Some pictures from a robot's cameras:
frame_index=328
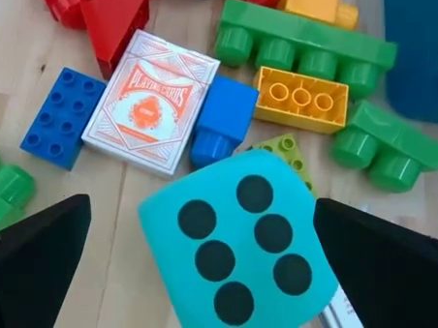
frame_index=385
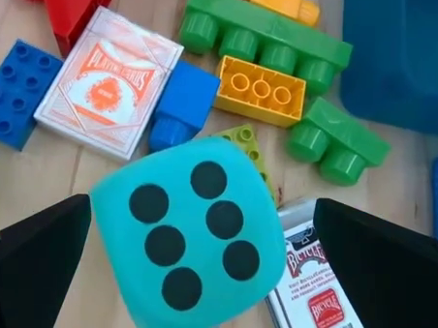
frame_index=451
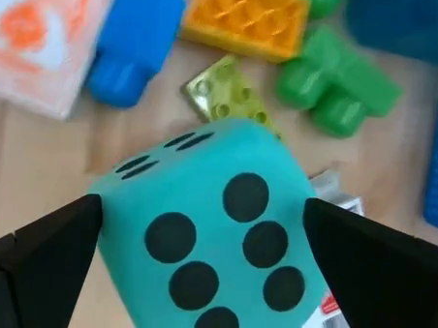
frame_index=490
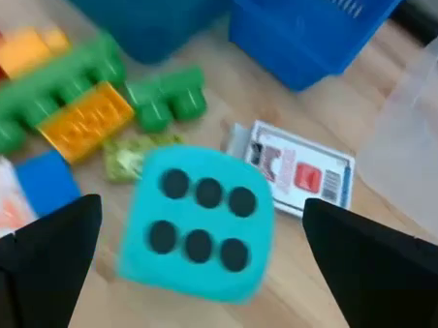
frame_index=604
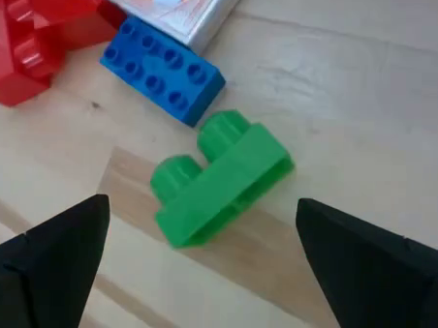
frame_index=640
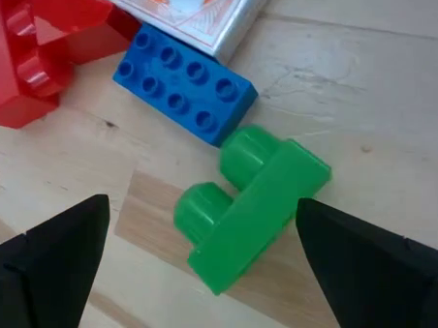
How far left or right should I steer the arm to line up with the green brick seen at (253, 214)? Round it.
2cm to the right.
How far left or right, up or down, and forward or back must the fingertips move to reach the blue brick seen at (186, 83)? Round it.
0cm to the left; 4cm up; 5cm forward.
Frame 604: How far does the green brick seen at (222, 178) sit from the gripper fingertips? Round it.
3cm.
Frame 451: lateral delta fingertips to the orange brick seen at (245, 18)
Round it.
3cm to the right.
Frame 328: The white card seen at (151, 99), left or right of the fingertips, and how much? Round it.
3cm to the left.
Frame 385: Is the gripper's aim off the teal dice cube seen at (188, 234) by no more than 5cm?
Yes.
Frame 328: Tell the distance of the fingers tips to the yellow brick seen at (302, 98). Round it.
15cm.
